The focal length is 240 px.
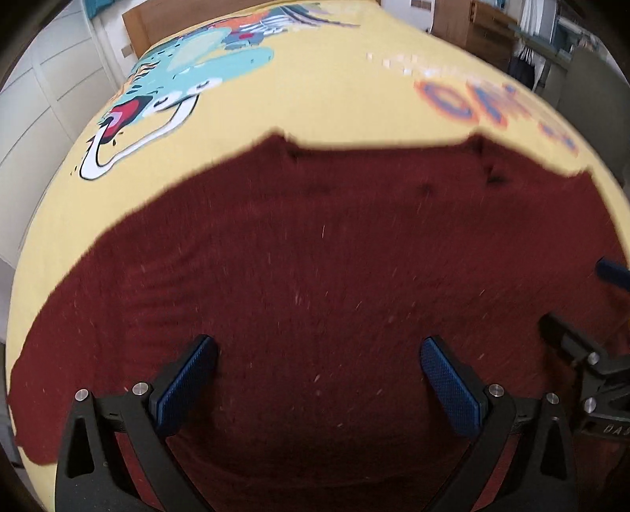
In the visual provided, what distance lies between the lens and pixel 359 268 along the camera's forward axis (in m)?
0.125

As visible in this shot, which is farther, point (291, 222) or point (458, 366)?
point (291, 222)

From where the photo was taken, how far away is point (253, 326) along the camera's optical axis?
0.380 ft

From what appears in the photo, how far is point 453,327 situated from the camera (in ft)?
0.357

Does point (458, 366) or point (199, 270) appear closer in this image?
point (458, 366)

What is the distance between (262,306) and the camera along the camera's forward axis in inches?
4.71

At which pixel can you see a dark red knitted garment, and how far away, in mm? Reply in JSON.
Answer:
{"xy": [315, 256], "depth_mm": 128}

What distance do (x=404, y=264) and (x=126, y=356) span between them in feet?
0.588

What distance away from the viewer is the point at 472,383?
0.063 m

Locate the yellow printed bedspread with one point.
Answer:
[315, 102]

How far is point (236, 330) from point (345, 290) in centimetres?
6.0

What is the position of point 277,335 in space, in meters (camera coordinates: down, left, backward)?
(0.039, 0.018, -0.114)

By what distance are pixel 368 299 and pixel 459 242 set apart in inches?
2.68

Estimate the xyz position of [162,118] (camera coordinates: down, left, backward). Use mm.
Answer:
(-178, 194, -226)

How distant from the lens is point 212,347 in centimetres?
10.7

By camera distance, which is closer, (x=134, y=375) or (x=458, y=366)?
(x=458, y=366)

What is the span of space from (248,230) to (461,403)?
13.3 centimetres

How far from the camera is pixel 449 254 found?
0.125 meters

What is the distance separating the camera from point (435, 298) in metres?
0.116
